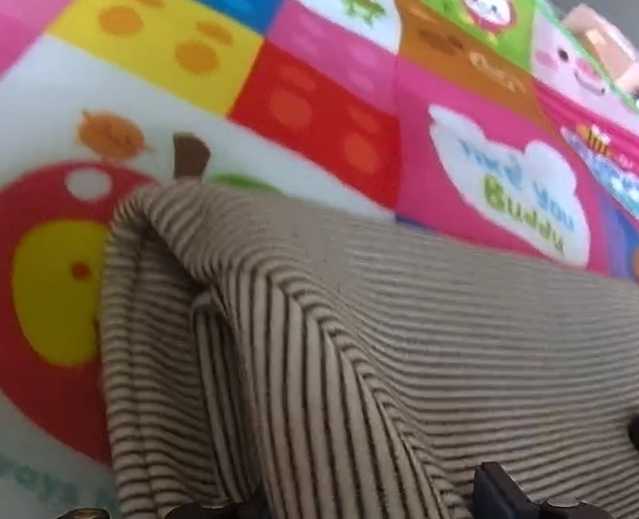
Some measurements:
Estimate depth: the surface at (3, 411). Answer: About 0.134 m.
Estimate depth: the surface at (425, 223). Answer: About 0.298 m.
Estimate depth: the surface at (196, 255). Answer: About 0.157 m.
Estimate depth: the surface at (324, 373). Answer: About 0.128 m.
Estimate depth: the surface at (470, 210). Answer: About 0.326 m.
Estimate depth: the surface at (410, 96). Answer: About 0.396 m.
